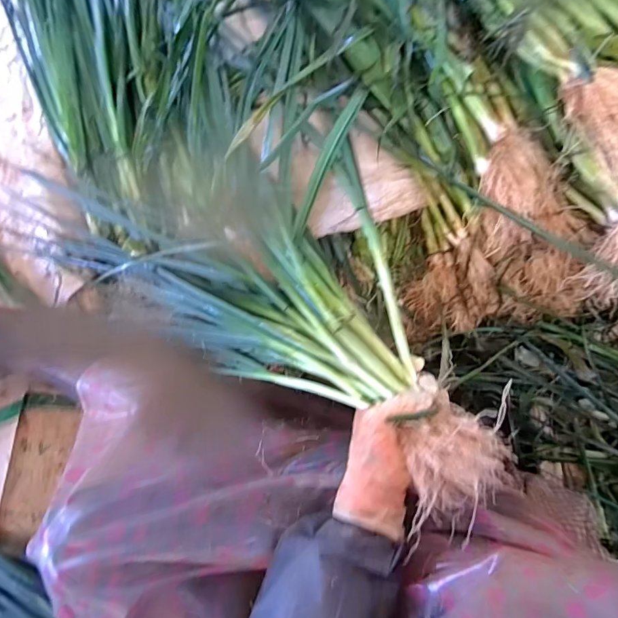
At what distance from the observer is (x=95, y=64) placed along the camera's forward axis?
0.598 metres

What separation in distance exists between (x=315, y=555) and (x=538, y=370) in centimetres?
46.5

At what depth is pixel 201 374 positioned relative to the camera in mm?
591

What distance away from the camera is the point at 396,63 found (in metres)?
0.473

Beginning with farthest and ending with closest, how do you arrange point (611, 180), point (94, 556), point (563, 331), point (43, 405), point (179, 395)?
point (43, 405), point (563, 331), point (179, 395), point (611, 180), point (94, 556)

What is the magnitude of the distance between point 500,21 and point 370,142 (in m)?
0.182

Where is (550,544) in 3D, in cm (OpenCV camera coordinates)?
(21.7, 21.2, 36.1)

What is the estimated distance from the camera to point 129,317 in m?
0.619

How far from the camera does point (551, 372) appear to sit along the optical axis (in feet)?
2.021

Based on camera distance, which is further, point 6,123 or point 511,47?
point 6,123

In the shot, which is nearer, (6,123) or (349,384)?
(349,384)

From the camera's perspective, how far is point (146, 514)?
1.245 feet

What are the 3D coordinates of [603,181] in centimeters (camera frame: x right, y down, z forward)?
(31.1, -13.5, 42.3)

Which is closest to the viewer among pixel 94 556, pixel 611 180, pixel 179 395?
pixel 94 556

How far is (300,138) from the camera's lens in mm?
503

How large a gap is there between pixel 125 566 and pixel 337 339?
0.922 feet

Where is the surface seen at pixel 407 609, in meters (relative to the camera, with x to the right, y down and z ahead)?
(0.085, 0.260, 0.348)

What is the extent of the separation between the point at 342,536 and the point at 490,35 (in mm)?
547

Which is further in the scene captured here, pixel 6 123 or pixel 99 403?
pixel 6 123

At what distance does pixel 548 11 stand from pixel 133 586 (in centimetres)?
70.5

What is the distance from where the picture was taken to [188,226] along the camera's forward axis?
1.871 ft

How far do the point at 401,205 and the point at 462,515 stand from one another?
0.363 meters

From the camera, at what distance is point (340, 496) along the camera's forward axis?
1.264 feet
